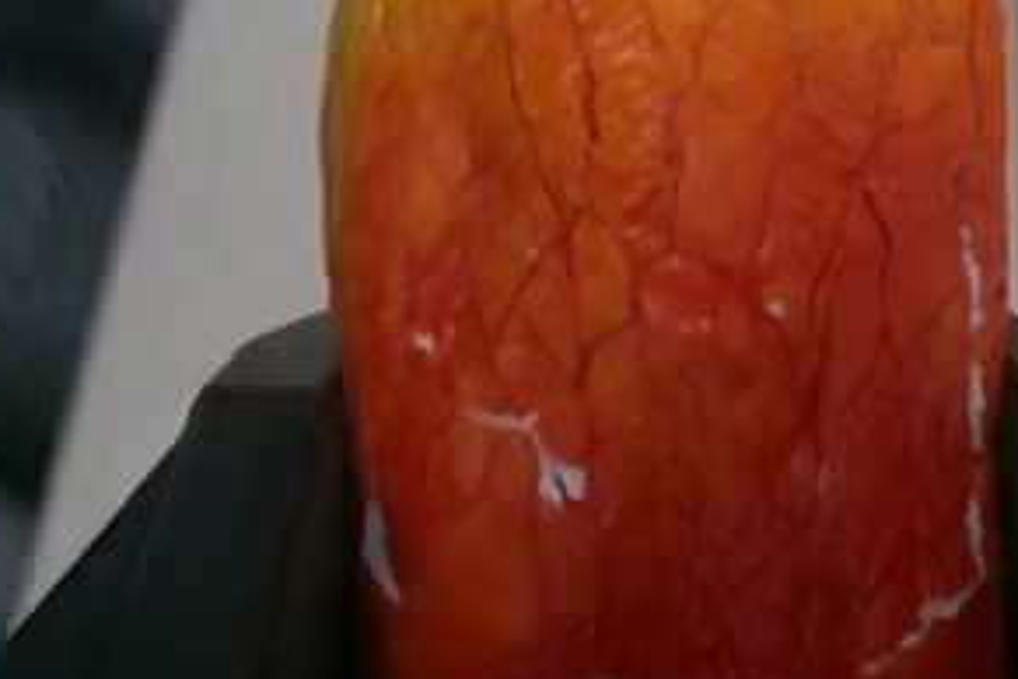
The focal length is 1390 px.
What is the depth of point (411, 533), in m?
0.067
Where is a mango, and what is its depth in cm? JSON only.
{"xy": [676, 327], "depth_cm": 6.6}
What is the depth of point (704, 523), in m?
0.065
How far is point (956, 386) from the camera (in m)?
0.071
